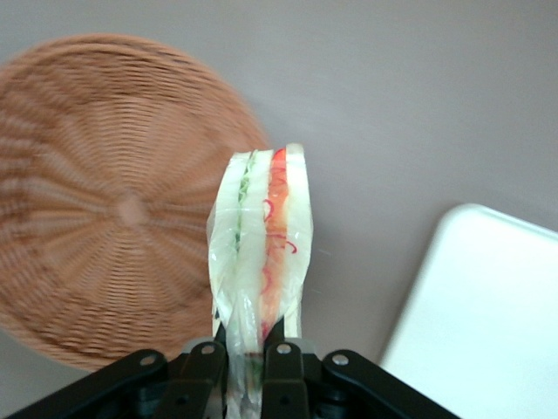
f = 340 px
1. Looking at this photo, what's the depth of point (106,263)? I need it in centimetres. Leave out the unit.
33.8
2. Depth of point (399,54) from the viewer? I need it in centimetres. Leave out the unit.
32.2
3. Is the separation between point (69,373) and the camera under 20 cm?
no
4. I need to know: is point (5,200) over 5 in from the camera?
yes
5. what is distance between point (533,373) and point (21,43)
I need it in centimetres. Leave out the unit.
61.4
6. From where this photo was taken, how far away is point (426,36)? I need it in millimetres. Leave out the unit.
319
